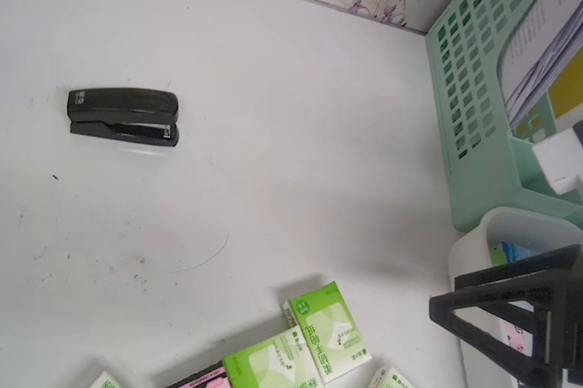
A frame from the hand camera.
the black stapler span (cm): 10.0
